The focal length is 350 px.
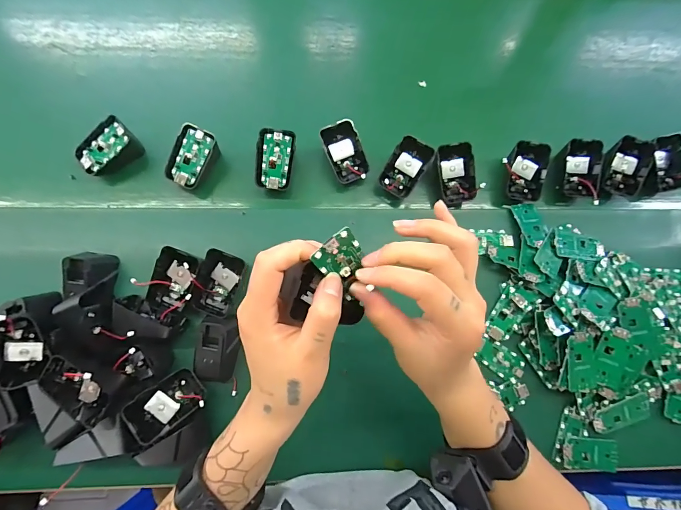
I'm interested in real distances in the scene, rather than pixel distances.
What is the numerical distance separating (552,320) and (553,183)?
0.187m

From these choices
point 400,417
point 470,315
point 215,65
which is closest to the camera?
point 470,315

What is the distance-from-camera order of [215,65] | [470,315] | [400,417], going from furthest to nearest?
[215,65] > [400,417] > [470,315]

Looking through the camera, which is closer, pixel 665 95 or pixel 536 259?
pixel 536 259

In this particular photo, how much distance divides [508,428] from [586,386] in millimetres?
155

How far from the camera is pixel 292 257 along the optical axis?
0.221m

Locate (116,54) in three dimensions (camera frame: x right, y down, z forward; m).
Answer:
(-0.298, -0.267, 0.465)

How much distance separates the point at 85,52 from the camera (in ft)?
1.517

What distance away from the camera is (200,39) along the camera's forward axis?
0.479 meters

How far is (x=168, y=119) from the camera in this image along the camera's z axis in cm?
49.7

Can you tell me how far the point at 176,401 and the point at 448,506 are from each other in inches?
10.76

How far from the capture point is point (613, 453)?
37.7 cm

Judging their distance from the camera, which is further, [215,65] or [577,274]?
[215,65]

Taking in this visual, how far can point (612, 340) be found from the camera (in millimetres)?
378

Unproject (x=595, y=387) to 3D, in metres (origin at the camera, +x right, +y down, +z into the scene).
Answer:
(0.273, 0.142, 0.374)

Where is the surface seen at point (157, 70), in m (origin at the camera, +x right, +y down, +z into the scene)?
(-0.248, -0.250, 0.473)

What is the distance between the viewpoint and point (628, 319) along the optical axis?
381 millimetres

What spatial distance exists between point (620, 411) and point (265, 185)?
0.469m

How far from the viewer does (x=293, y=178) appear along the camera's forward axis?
44.3 centimetres

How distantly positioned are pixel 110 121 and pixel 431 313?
0.422m

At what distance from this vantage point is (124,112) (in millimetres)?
483

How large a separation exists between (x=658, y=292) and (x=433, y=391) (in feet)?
1.083

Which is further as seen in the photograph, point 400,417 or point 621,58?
point 621,58
